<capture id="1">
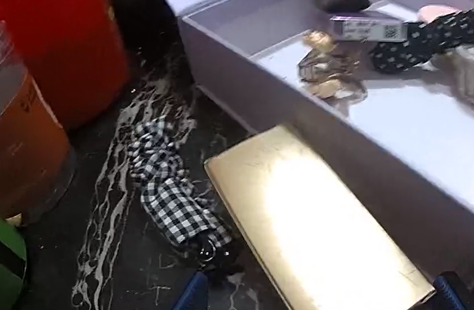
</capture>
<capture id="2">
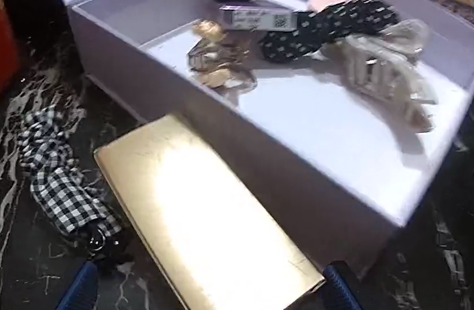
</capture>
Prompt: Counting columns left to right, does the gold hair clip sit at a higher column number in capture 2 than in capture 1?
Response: no

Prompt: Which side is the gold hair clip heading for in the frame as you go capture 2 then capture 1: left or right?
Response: right

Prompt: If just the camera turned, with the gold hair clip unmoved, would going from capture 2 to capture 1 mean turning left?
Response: yes

